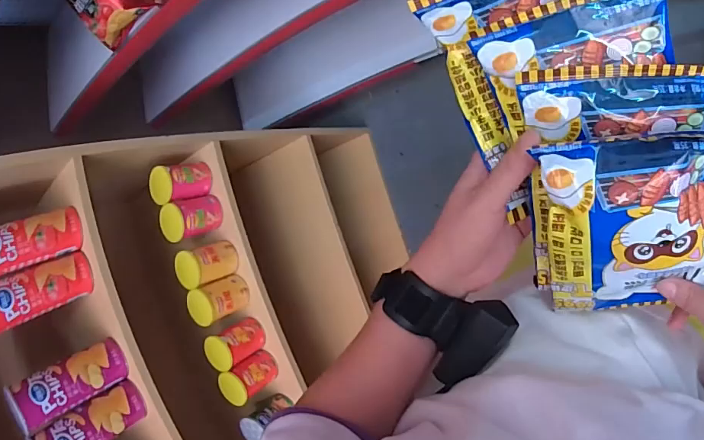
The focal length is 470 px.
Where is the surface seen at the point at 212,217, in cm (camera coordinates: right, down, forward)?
(-27.0, -0.6, 86.9)

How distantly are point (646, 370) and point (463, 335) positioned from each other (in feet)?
0.45

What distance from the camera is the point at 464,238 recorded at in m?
0.30

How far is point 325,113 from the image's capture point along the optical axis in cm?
139.9

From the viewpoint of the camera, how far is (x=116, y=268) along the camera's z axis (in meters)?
1.21

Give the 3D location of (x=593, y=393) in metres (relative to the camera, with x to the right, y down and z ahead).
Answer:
(0.141, 0.107, 0.241)

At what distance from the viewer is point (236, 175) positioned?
116.1 cm

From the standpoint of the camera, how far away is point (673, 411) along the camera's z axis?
221mm

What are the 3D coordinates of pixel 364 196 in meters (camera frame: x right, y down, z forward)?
(0.034, -0.064, 1.299)

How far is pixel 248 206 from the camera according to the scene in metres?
1.18

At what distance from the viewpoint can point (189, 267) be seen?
0.81 m

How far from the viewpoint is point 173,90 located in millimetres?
1029

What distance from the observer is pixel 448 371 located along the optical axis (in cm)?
32.6

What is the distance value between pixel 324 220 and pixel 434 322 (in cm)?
83.1
